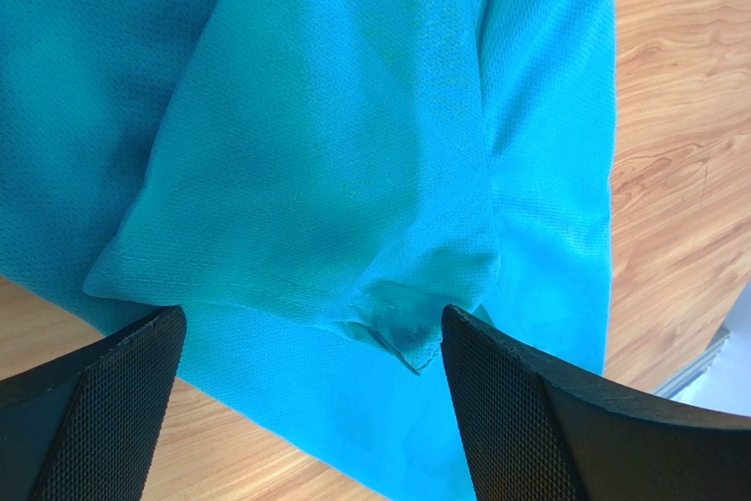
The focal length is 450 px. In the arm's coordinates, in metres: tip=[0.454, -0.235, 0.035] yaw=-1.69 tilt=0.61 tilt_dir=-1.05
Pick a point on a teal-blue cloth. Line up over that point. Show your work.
Teal-blue cloth: at (307, 168)
Going straight down, the gripper lands at: (295, 296)
Error right in the image ~ 0.007 m
Error up in the image ~ 0.043 m
Image right, in the arm's axes = (cos(yaw), sin(yaw)) = (cos(-1.69), sin(-1.69)) = (-0.119, -0.993)
Image up, in the arm's axes = (-sin(yaw), cos(yaw)) = (0.993, -0.119)
Move = error right * image right + error up * image up = 0.007 * (-0.119, -0.993) + 0.043 * (0.993, -0.119) = (0.042, -0.012) m
New position = tip + move = (0.454, -0.235) + (0.042, -0.012) = (0.496, -0.247) m
Length of the move = sqrt(0.042**2 + (-0.012)**2) = 0.044 m
Lined up before moving (within 0.02 m)? 0.044 >= 0.02, so no
